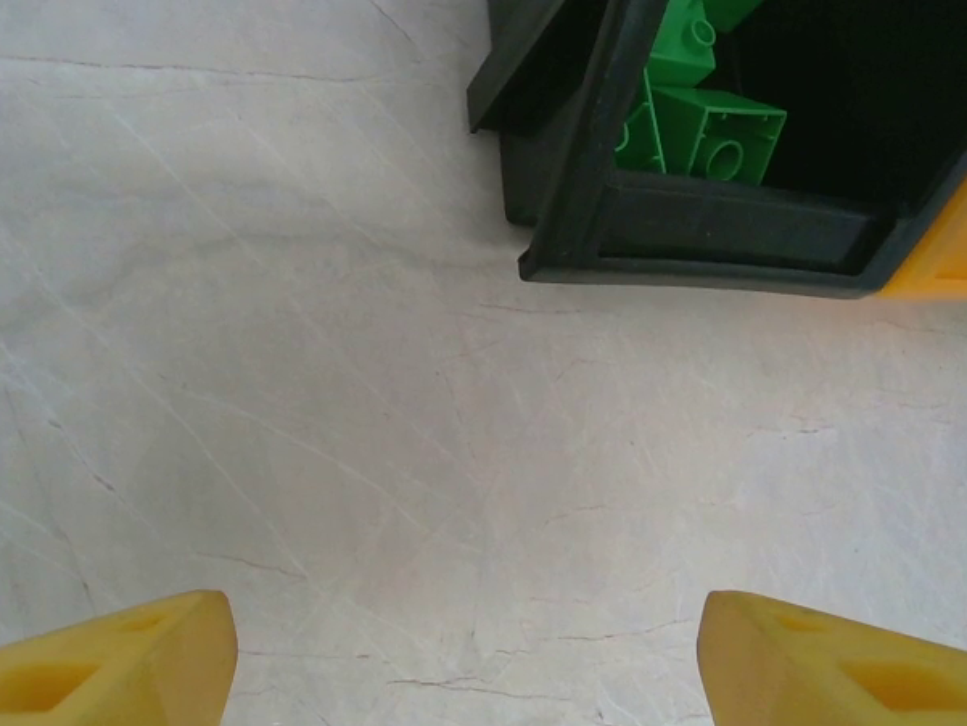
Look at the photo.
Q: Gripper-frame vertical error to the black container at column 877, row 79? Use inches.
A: 2.9 up
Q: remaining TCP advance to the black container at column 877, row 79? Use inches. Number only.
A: 5.4
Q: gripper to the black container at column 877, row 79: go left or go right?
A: right
